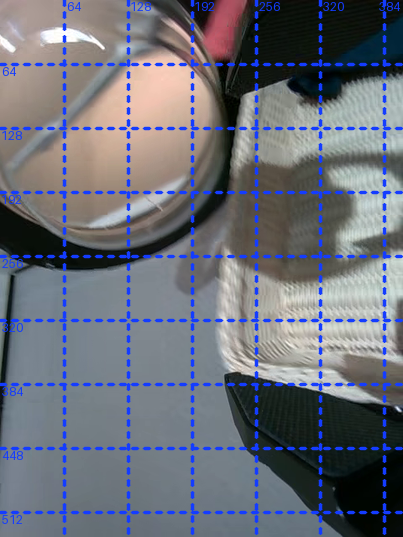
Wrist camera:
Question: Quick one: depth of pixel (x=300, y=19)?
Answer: Approximately 7.5 centimeters

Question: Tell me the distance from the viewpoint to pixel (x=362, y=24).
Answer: Approximately 7.8 centimeters

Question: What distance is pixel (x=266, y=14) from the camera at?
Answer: Approximately 7.3 centimeters

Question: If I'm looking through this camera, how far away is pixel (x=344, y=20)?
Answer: Approximately 7.6 centimeters

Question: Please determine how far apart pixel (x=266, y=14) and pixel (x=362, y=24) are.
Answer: Approximately 2.5 centimeters

